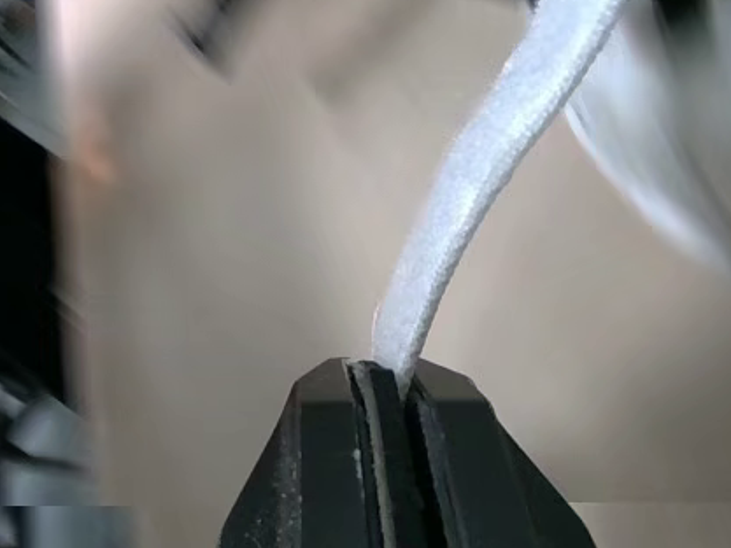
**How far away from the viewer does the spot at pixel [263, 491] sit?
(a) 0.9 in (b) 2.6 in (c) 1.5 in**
(b) 2.6 in

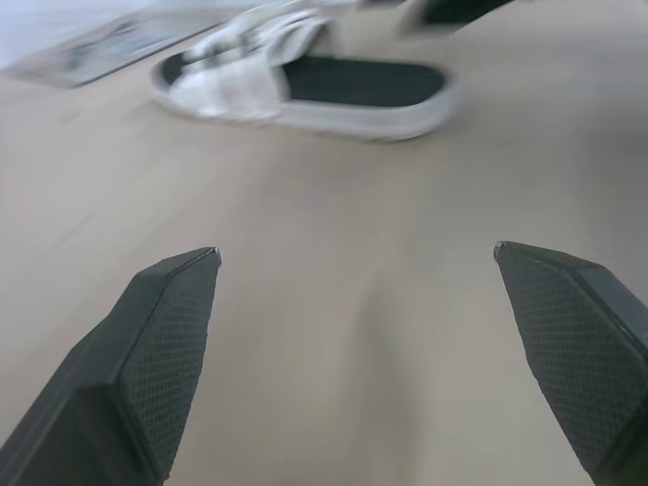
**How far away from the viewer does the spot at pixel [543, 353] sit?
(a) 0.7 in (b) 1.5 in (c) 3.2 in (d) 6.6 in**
(c) 3.2 in

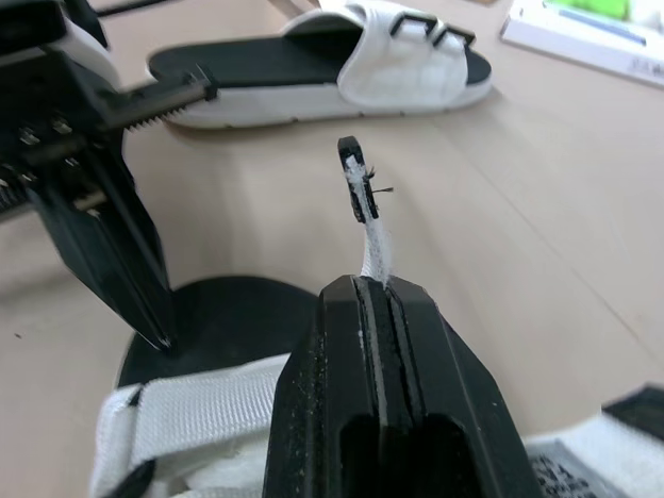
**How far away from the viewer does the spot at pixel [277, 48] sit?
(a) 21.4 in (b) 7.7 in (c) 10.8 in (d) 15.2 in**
(c) 10.8 in

